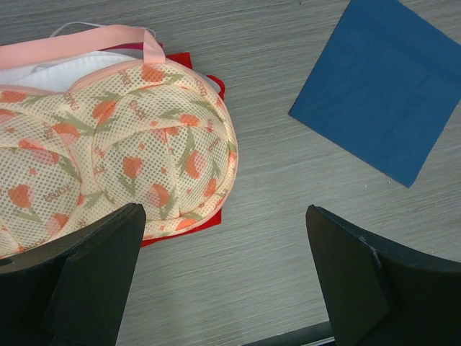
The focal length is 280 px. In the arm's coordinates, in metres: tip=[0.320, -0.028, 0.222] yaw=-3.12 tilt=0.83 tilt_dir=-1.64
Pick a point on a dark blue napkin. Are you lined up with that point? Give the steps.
Dark blue napkin: at (379, 94)
Where the gripper would land if lowered vertically: (212, 184)
Error right in the picture: about 0.223 m
Error up in the picture: about 0.113 m
Picture right, in the arm's axes = (cos(yaw), sin(yaw)) = (cos(-3.12), sin(-3.12)) = (-1.000, -0.022)
Picture up, in the arm's axes = (-sin(yaw), cos(yaw)) = (0.022, -1.000)
Move = error right * picture right + error up * picture up = 0.223 * (-1.000, -0.022) + 0.113 * (0.022, -1.000) = (-0.221, -0.118) m
Target = tip + move = (0.320, -0.028) + (-0.221, -0.118) = (0.099, -0.146) m
Distance to move = sqrt((-0.221)^2 + (-0.118)^2) = 0.251 m
Lined up (within 0.02 m)? 0.251 >= 0.02, so no
